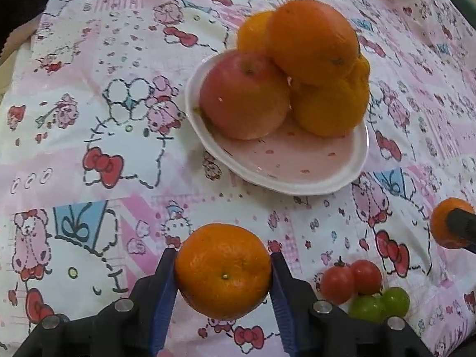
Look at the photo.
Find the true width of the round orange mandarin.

Around 1.7 in

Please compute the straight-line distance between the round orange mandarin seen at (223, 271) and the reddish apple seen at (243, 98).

Around 5.6 in

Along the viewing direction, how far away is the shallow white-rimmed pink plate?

Around 8.9 in

